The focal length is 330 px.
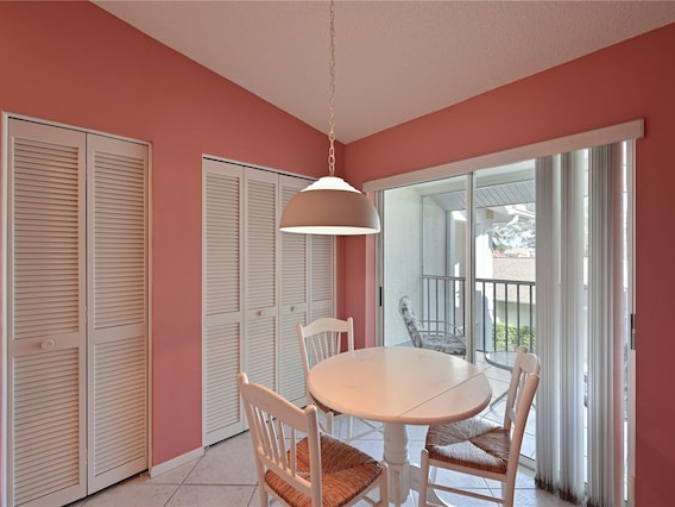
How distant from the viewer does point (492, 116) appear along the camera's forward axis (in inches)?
84.8

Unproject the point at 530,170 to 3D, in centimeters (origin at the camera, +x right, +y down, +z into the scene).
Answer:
(126, -54, 207)

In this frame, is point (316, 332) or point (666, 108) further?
point (316, 332)

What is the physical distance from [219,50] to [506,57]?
1.82 metres

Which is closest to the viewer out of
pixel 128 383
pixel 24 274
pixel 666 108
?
pixel 666 108

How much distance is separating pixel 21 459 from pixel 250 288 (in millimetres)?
1521

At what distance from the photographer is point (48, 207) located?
1873 millimetres

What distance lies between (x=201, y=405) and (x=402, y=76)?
269cm

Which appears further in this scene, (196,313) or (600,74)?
(196,313)

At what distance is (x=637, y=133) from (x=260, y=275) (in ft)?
8.43

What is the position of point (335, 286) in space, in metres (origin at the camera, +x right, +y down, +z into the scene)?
(-0.01, 0.33, 3.29)

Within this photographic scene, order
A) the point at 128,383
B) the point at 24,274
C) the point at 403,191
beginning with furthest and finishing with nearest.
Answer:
the point at 403,191, the point at 128,383, the point at 24,274

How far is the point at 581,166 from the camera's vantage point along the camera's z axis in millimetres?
1786

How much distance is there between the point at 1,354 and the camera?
5.61 feet

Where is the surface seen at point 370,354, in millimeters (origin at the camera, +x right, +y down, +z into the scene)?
(213, 638, 2068)

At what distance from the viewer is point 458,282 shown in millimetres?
2726

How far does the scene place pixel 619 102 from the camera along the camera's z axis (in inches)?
63.6

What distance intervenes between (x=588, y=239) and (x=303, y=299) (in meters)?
2.21

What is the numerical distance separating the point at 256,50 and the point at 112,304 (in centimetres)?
183

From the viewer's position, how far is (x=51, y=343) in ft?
6.10

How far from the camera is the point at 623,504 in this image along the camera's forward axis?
5.41 feet

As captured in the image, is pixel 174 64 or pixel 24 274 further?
pixel 174 64

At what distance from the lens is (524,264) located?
7.09 ft
